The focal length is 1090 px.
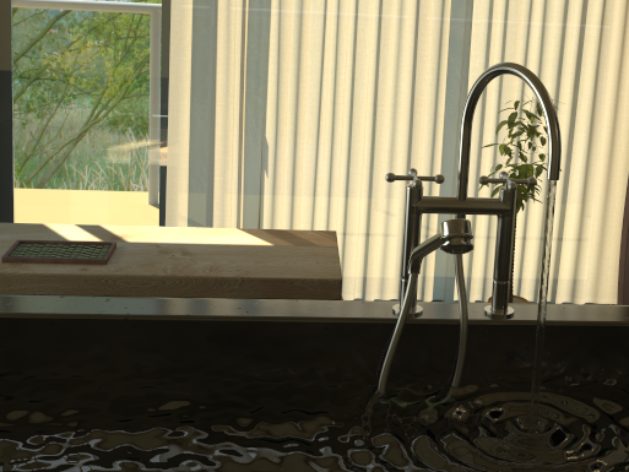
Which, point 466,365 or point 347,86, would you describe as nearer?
point 466,365

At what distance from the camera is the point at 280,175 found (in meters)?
4.03

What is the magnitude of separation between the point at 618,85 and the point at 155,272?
1885mm

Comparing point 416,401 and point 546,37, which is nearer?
point 416,401

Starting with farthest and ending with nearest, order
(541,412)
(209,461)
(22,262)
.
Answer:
1. (22,262)
2. (541,412)
3. (209,461)

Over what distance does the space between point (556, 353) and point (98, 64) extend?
8.78 ft

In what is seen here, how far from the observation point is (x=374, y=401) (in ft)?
6.04

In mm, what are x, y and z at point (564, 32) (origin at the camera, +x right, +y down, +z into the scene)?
(918, -746, 3894)

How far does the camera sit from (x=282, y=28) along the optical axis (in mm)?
3881

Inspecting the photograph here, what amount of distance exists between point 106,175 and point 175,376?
8.04ft

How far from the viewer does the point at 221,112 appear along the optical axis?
397 centimetres

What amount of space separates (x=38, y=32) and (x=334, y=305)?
2545 mm

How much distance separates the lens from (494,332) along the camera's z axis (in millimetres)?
1892

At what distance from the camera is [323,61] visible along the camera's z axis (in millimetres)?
3919

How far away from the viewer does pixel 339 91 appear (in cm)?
394

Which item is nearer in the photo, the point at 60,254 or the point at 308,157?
the point at 60,254

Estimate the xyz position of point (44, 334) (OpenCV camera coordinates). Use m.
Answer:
(-0.44, 0.16, 1.88)

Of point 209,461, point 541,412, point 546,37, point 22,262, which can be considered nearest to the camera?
point 209,461

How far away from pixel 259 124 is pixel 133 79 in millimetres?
535

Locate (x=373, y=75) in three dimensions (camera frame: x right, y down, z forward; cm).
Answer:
(21, -59, 395)

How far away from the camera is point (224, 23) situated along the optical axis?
12.7 ft

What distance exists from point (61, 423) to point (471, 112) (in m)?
0.82

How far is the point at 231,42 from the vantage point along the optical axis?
389 cm
